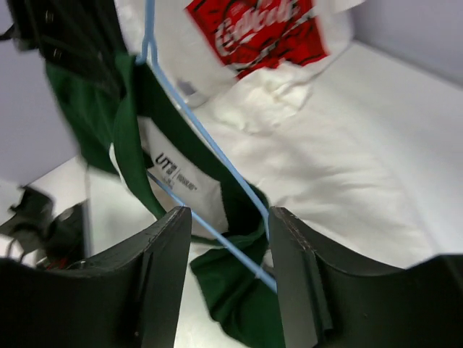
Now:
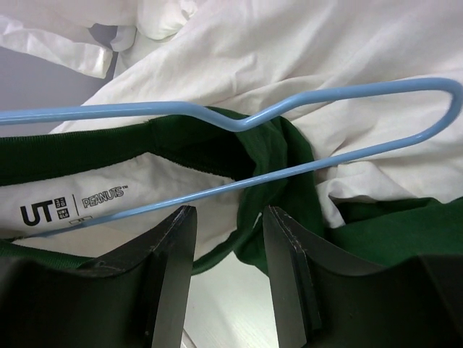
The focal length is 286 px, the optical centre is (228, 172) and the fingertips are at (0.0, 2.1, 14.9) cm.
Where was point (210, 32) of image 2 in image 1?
[268, 149]
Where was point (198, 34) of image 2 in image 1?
[258, 145]
